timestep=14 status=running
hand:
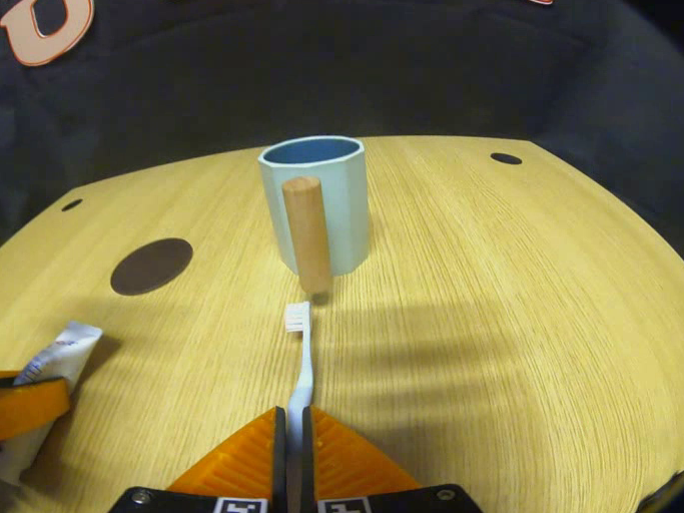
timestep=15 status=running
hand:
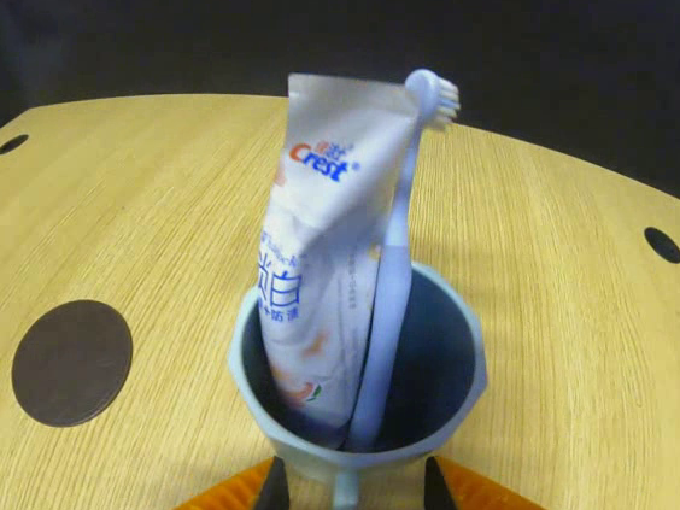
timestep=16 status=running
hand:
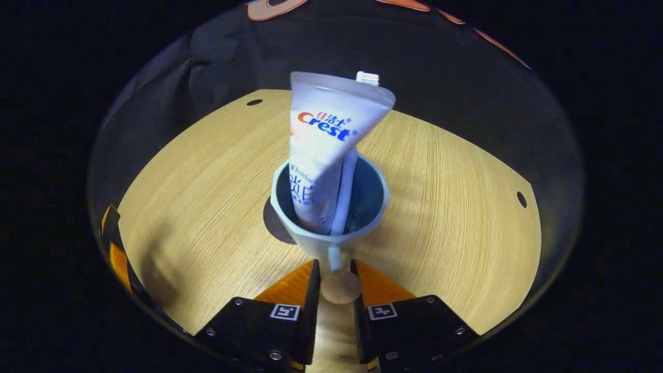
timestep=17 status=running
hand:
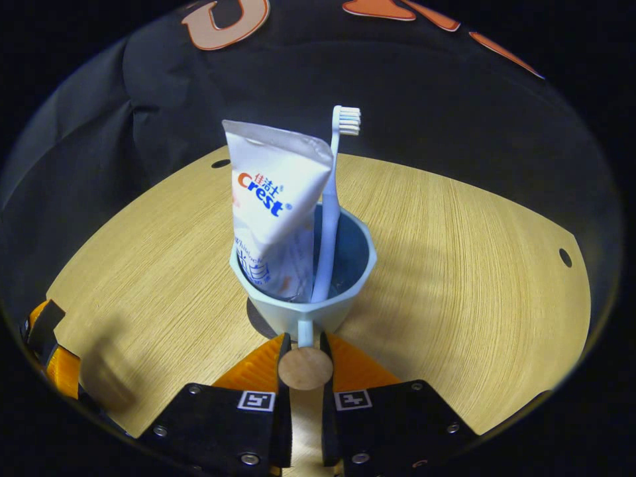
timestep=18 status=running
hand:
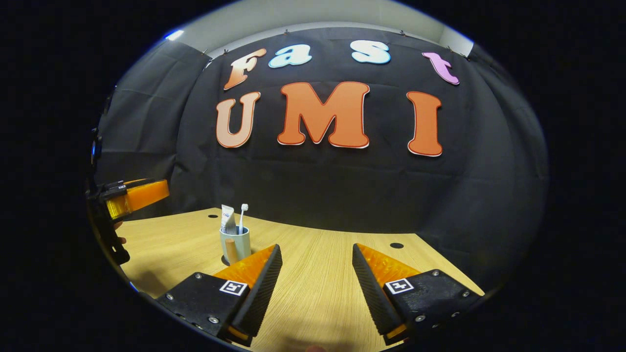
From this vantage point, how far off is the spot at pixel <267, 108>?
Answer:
63.6cm.
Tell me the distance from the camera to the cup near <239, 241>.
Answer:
30.2cm.
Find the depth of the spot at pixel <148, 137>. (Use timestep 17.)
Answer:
49.7cm.
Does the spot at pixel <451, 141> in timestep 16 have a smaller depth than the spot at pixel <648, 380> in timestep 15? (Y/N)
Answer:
N.
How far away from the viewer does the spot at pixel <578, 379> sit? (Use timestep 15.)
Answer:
19.9cm.
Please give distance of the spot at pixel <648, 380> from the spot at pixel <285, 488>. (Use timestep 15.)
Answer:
25.3cm.
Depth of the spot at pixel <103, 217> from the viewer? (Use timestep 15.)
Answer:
28.9cm.
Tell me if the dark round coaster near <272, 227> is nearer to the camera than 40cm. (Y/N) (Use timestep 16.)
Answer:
Y.
